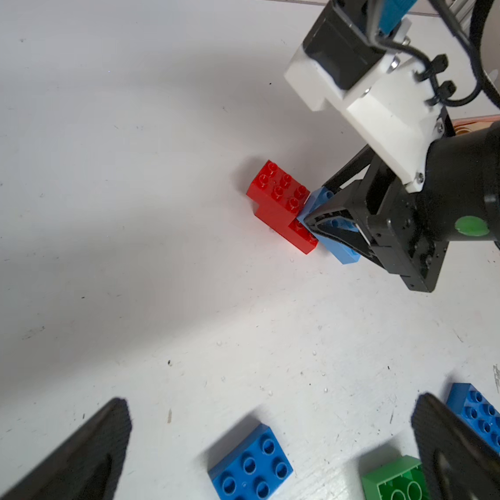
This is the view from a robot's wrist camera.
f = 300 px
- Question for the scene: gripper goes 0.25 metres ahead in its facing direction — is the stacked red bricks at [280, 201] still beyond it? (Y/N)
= N
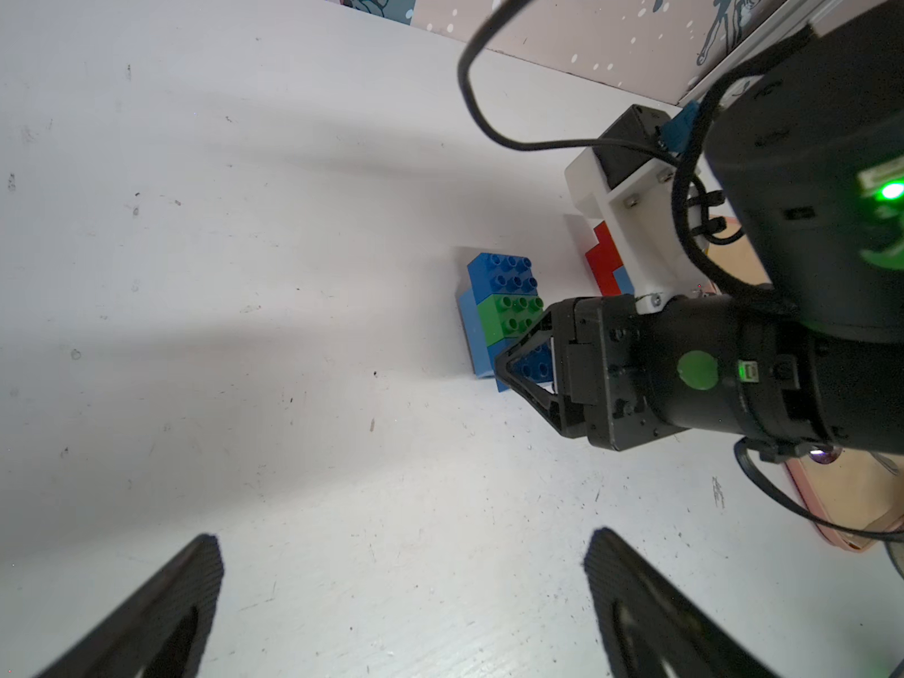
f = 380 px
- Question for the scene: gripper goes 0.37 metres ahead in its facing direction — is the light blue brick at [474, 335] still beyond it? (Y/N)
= N
